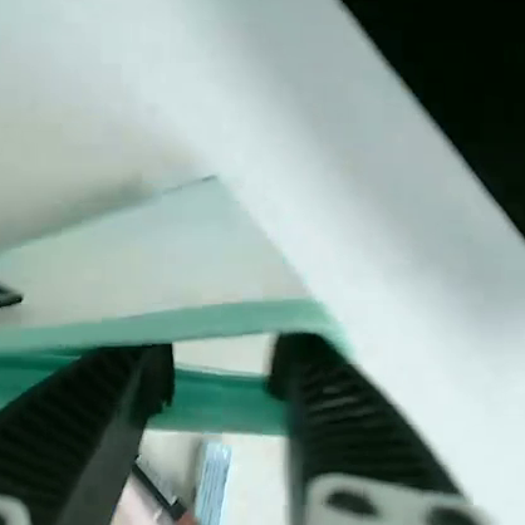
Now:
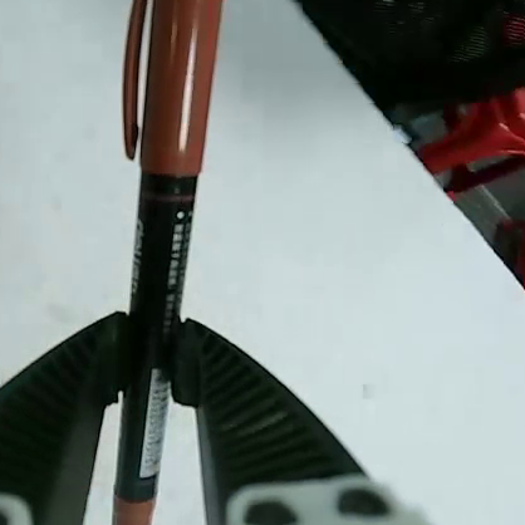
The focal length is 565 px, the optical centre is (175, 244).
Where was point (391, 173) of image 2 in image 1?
out of view
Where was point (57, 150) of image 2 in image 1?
[331, 288]
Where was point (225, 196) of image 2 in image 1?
[478, 347]
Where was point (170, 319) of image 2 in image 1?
moved
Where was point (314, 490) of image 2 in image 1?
on the gripper
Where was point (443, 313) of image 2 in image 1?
out of view
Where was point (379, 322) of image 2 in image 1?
out of view
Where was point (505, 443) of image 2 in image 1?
out of view
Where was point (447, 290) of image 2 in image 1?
out of view
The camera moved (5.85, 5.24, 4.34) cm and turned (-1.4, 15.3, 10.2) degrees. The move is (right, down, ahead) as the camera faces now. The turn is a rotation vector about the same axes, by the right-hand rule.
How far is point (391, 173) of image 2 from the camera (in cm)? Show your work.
In image 1: out of view, so can't triangulate
Estimated depth ≈ 36.6 cm
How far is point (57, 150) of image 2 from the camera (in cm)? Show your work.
In image 1: (331, 288)
Lens distortion: small
Without the rotation = (331, 288) rotated by (1.4, -15.3, -10.2) degrees = (181, 259)
Parallax in x = 181 − 57 = 124 px
Pixels from centre = 181 − 175 = 6 px
Depth = (focal length × move right − pixels from centre × move ahead) / parallax = (565 × 5.85 − 6 × 4.34) / 124 = (3305.25 − 26.04) / 124 = 3279.21 / 124 = 26.4 cm
